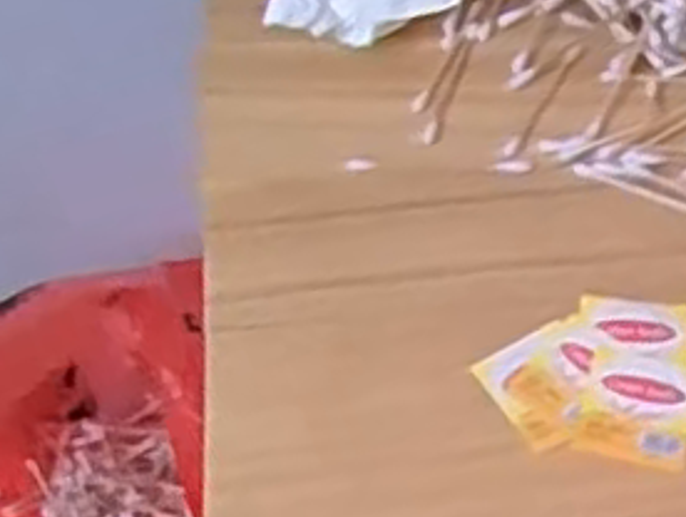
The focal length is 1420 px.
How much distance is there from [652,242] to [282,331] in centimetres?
14.4

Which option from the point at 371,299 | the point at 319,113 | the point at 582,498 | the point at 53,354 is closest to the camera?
the point at 582,498

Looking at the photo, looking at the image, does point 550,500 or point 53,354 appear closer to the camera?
point 550,500

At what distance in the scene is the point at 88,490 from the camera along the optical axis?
0.954 meters

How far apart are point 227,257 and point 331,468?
100 mm

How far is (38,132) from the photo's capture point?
1368 millimetres

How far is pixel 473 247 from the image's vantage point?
21.02 inches

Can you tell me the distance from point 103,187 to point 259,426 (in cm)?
93.3

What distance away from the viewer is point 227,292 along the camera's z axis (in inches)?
20.79

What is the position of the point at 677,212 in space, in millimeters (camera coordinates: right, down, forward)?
(129, -18, 540)

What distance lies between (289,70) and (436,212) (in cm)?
9.2

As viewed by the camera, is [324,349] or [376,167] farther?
[376,167]

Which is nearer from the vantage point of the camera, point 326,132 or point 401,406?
point 401,406

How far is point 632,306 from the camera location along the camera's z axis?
0.514 metres

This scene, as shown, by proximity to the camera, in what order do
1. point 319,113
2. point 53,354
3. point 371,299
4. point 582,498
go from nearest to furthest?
point 582,498 < point 371,299 < point 319,113 < point 53,354

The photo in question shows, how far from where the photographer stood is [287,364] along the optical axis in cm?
50.3

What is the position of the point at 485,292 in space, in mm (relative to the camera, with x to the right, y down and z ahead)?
(53, 12, 521)

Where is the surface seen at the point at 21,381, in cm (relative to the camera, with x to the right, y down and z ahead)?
(-20.6, 7.9, 94.2)

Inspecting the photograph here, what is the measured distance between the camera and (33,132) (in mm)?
1366

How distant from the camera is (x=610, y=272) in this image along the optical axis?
523mm

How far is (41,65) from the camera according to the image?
1392mm

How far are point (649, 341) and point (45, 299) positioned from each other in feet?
1.797

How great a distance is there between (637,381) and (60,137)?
970 mm
